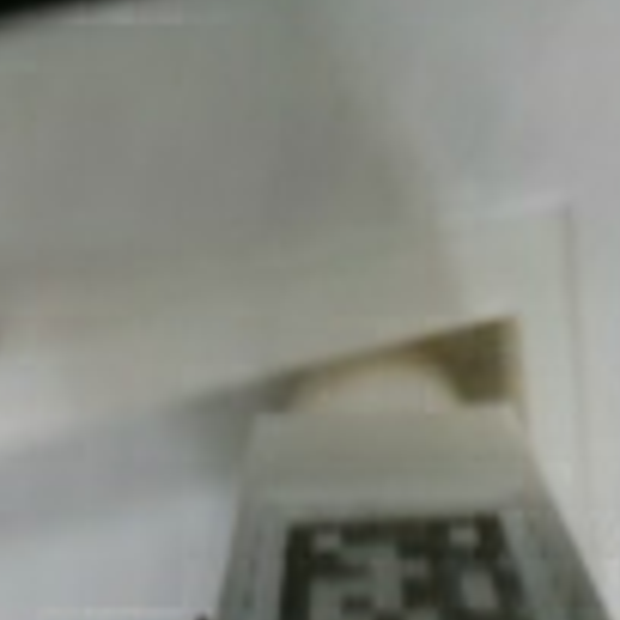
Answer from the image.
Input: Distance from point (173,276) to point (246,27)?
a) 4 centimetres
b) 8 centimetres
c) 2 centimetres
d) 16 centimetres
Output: c)
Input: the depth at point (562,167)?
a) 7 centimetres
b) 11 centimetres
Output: b)
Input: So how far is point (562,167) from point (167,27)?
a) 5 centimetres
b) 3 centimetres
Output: a)
